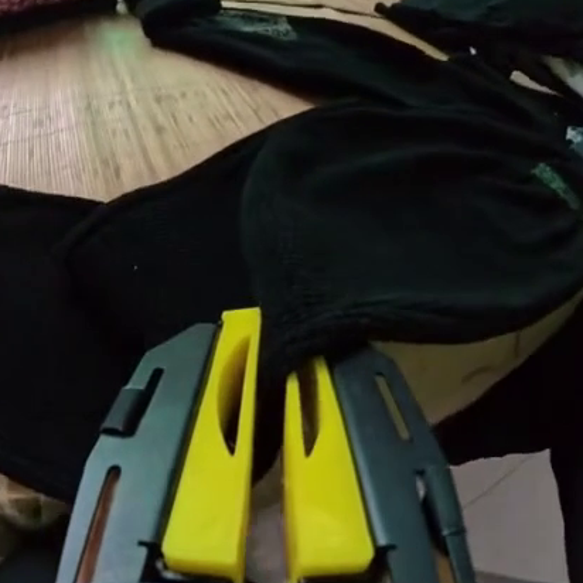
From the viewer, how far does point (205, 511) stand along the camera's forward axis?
6.4 cm

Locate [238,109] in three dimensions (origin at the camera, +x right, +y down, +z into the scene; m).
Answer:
(-0.059, -0.212, 0.437)

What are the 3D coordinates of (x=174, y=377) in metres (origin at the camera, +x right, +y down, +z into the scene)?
(-0.028, 0.020, 0.092)

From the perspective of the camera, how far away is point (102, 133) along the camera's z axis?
0.37m

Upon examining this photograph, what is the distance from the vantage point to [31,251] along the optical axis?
25.7 cm

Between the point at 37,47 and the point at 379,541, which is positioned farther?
the point at 37,47

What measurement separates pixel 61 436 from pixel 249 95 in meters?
0.43

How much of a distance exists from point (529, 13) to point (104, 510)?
3.695 ft

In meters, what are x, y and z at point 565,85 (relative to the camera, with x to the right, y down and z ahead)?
(0.643, -0.488, 0.749)

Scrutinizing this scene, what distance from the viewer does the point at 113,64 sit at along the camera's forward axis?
462mm

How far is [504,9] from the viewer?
74.7 centimetres

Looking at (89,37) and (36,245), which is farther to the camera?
(89,37)

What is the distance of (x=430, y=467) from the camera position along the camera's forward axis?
0.248ft

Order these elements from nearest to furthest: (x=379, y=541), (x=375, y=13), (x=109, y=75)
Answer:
1. (x=379, y=541)
2. (x=109, y=75)
3. (x=375, y=13)

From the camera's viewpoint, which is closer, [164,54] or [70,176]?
[70,176]

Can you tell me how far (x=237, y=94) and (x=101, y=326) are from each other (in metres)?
0.35

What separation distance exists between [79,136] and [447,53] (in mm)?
846

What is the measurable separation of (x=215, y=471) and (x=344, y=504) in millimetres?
26

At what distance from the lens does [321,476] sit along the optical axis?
0.07m

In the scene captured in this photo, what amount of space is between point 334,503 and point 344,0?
1.17 metres

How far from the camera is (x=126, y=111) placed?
0.40m

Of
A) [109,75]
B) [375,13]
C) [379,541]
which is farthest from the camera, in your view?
[375,13]

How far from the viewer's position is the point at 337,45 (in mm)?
598
